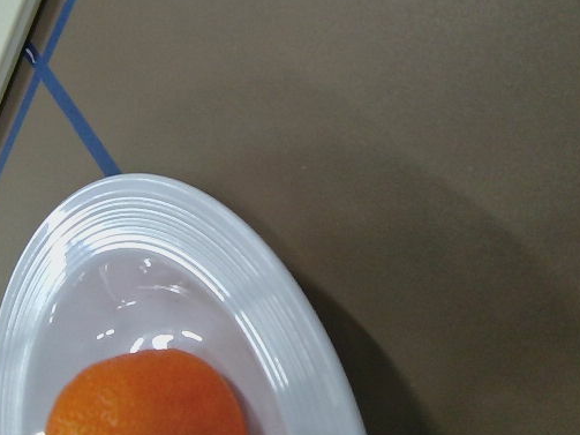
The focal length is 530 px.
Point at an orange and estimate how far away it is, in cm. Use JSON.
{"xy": [145, 410], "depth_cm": 16.3}
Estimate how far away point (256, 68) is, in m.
0.212
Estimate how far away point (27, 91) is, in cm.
33.4
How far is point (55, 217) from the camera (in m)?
0.231
